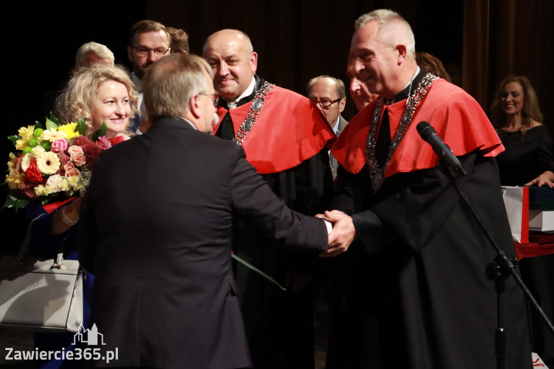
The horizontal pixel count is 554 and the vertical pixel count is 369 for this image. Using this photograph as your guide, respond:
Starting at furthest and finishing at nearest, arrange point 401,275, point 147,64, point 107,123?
point 147,64
point 107,123
point 401,275

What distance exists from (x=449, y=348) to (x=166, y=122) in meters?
1.60

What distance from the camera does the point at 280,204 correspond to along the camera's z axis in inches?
177

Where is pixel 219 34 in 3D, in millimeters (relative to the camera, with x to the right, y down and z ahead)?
(-311, -808, 6801)

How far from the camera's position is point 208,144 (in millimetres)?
4105

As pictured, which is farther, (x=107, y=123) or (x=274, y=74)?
(x=274, y=74)

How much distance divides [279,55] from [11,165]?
876 centimetres

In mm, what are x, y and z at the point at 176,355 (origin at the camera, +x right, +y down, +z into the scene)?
(-314, 532, 3922)

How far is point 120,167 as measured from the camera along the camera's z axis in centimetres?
408

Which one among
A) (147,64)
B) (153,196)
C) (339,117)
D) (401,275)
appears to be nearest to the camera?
(153,196)

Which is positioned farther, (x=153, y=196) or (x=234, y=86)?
(x=234, y=86)

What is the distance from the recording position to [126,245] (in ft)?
13.1

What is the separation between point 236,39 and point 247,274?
4.20ft

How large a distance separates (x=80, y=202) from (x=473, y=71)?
7147 millimetres

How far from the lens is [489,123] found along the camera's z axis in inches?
207

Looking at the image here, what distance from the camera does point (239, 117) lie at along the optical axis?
6.71 m

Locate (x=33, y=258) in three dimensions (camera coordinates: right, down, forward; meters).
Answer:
(-1.07, 0.33, 5.54)

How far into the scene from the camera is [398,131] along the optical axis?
547cm

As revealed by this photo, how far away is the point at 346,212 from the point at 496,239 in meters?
0.81

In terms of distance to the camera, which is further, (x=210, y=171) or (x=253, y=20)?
(x=253, y=20)

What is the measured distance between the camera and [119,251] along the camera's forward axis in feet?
13.2

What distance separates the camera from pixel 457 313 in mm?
5078

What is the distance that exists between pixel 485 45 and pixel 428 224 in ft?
23.0
